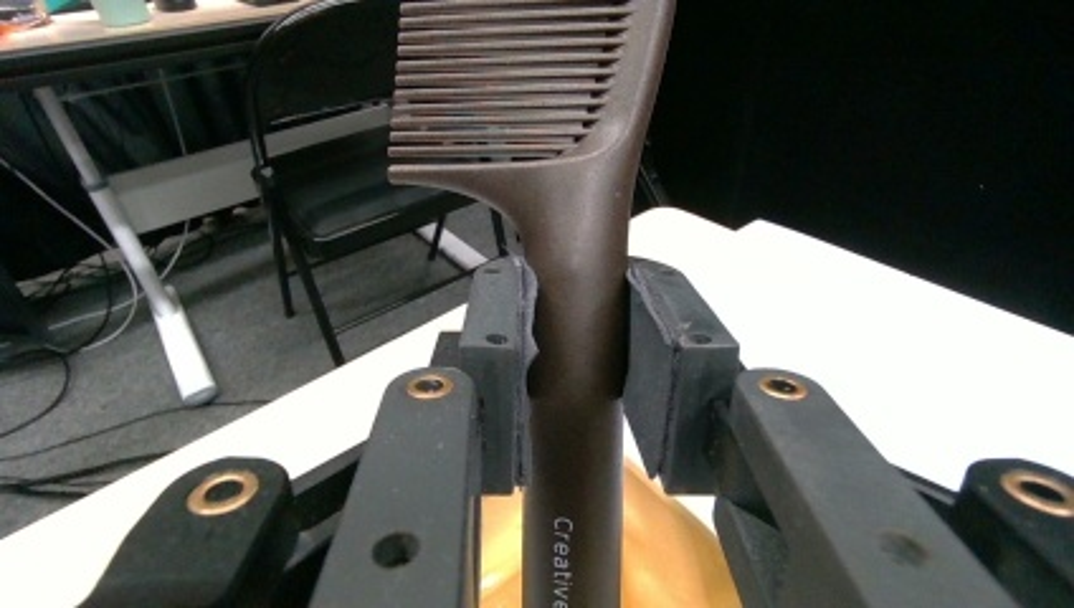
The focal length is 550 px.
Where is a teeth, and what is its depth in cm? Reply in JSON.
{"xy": [507, 62], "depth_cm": 9.9}
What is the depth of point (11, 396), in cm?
124.0
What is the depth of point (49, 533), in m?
0.285
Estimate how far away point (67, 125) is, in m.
1.107
